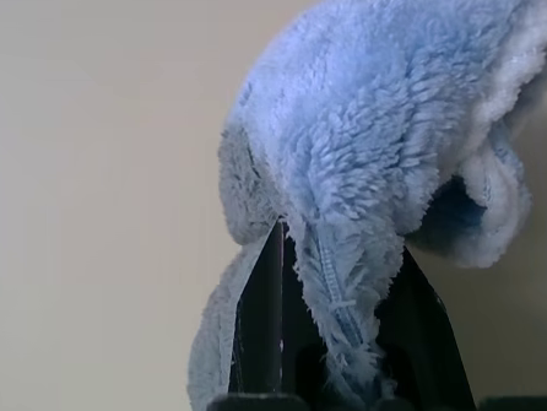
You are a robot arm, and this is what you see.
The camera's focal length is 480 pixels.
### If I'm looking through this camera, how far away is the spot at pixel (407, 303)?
9.0 cm.

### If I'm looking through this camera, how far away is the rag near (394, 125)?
8.8 cm.

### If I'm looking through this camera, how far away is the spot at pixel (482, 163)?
9.7 cm.

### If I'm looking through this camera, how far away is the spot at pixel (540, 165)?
19.2 cm.

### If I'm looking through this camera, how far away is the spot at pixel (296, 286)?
9.0 cm.

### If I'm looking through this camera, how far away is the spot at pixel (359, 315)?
8.3 cm.

